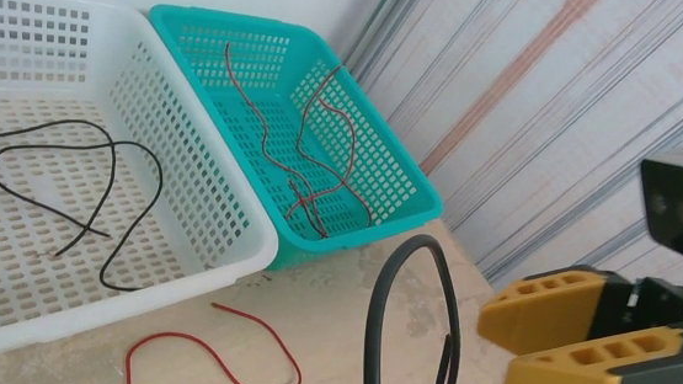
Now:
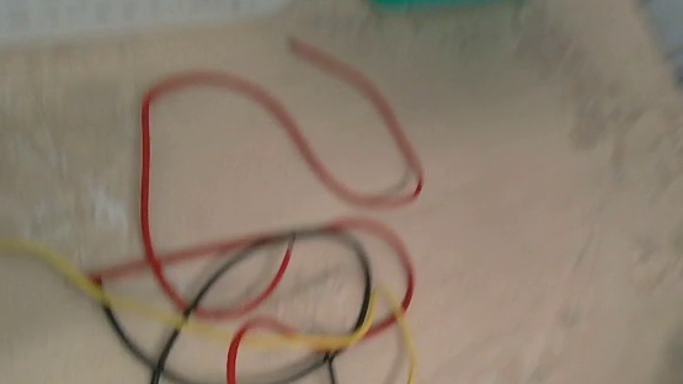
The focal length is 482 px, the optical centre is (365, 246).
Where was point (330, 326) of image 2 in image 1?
out of view
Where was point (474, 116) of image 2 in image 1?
[336, 328]
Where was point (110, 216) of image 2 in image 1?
out of view
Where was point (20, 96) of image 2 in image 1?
[56, 363]
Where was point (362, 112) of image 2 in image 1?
[260, 339]
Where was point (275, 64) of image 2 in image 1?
[204, 319]
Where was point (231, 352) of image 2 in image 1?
out of view
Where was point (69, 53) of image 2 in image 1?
[84, 334]
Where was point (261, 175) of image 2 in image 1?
out of view
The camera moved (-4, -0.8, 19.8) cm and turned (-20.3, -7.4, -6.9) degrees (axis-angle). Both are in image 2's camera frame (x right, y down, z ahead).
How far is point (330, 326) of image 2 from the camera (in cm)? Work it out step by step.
In image 1: out of view, so can't triangulate
Estimated depth ~ 26.0 cm
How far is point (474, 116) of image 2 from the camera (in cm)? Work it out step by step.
In image 1: (336, 328)
Lens distortion: small
Without the rotation = (336, 328) rotated by (20.3, 7.4, 6.9) degrees = (400, 155)
Parallax in x = 400 - 474 = -74 px
Pixels from centre = 400 - 365 = 35 px
Depth = (focal length * move right - pixels from centre * move ahead) / parallax = (482 * (-4) - 35 * 19.8) / (-74) = (-1928 - 693) / (-74) = -2621 / (-74) = 35.4 cm
